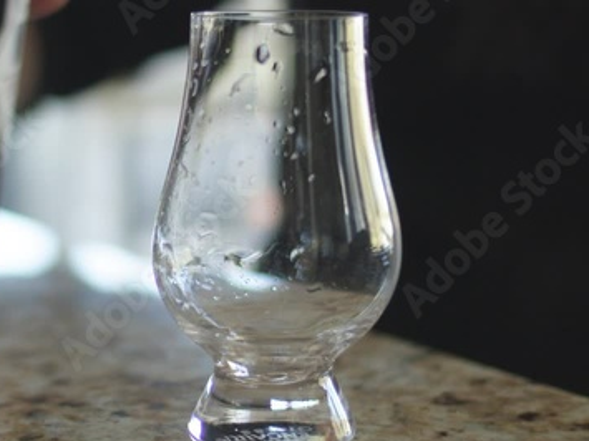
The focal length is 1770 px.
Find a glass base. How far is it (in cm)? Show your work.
Position in the image: (271, 420)
Opposite edges: (189, 420), (350, 418)
Size in the image = sqrt((350 - 189)**2 + (420 - 418)**2) = 161 px
Physical size ~ 4.4 cm
Distance = focal length * physical size / size in the image = 1770 * 4.4 / 161 = 48.4 cm
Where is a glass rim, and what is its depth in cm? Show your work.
Position in the image: (279, 14)
Opposite edges: (191, 14), (367, 15)
Size in the image = sqrt((367 - 191)**2 + (15 - 14)**2) = 176 px
Physical size ~ 4.6 cm
Distance = focal length * physical size / size in the image = 1770 * 4.6 / 176 = 46.3 cm
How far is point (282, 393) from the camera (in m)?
0.482
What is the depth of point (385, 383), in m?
0.572
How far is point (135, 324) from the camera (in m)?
0.664
